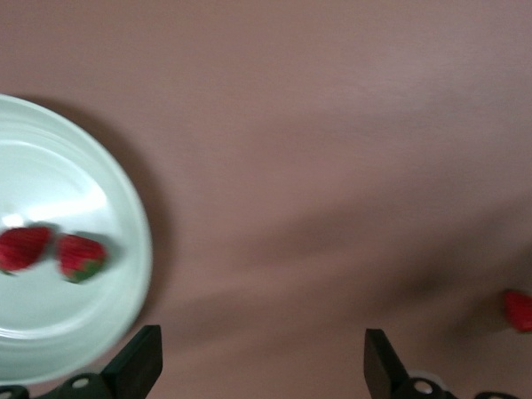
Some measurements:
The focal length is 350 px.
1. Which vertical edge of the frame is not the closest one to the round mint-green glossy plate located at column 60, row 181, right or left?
right
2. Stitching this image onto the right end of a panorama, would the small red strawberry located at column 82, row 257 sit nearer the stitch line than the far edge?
yes
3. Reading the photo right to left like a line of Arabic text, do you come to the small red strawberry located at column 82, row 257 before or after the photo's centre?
after
